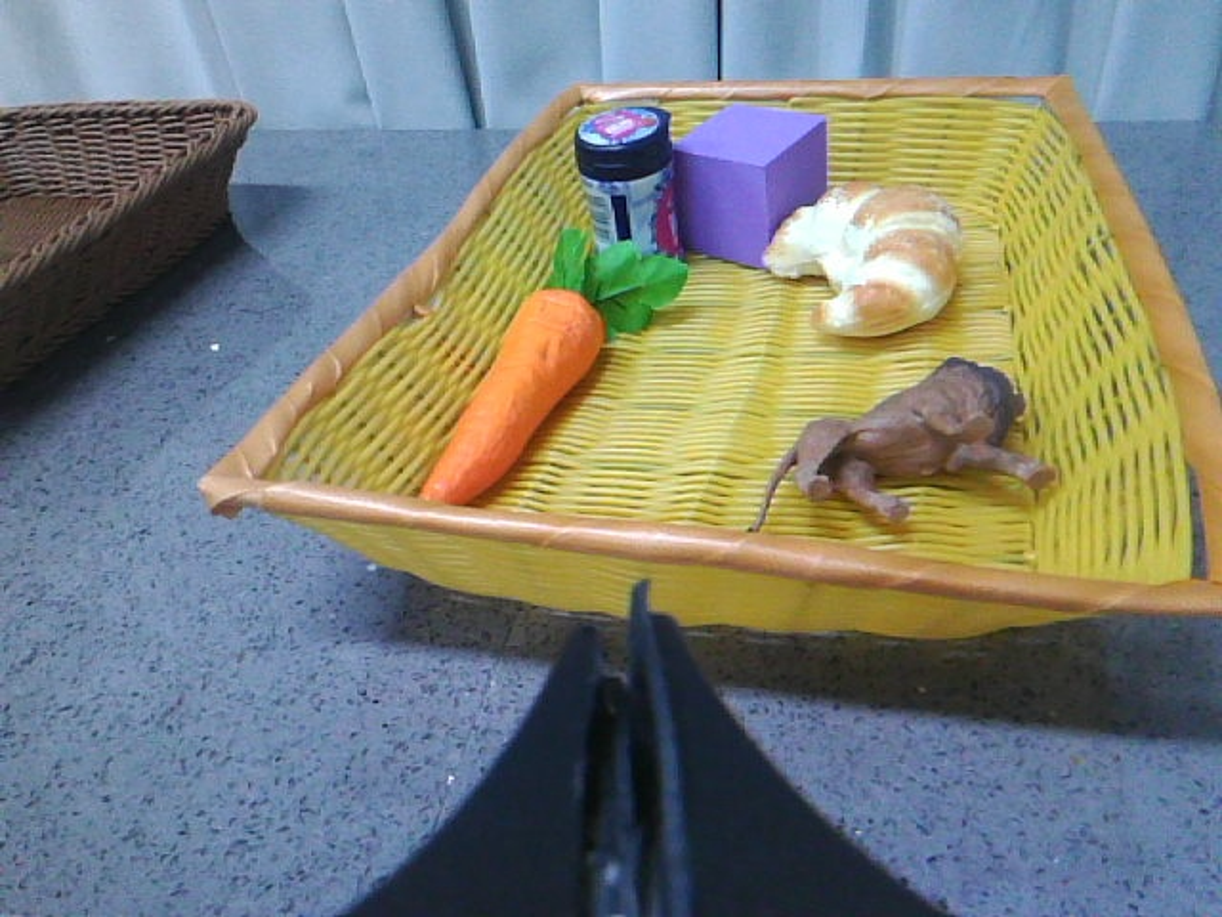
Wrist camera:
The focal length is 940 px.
> In this photo, with respect to the yellow basket at (631, 545), does the croissant appear left or right?
Options: left | right
right
> Which 3D move takes the yellow basket at (631, 545) to the toy carrot at (522, 383), stated as camera left/right, up/down and forward/back distances?
Options: right by 4.0 cm, down by 5.1 cm, forward by 13.0 cm | left by 4.0 cm, up by 5.1 cm, forward by 13.0 cm | right by 4.0 cm, up by 5.1 cm, forward by 13.0 cm | left by 4.0 cm, down by 5.1 cm, forward by 13.0 cm
left by 4.0 cm, up by 5.1 cm, forward by 13.0 cm
> To put the brown toy animal at the purple block at (751, 180), which way in the frame must it move? Answer with up or down.
Options: down | up
up
> relative to the camera, is the yellow basket at (631, 545) farther or closer than the purple block at (751, 180)?
Options: closer | farther
closer
> To get to the yellow basket at (631, 545), which way along the depth axis does the dark jar move, closer to the camera or farther from it?
Options: farther | closer
closer
> Is the dark jar positioned on the right or on the left of the brown toy animal, as seen in the image?
Options: left | right
left
> The toy carrot is the target. Which way does the purple block at (751, 180) have to move in the image to reach it, right or left?
Options: left | right
left
> Judging by the image, which way, down or up, should the dark jar go to reach the yellow basket at (631, 545)?
Options: up | down
down
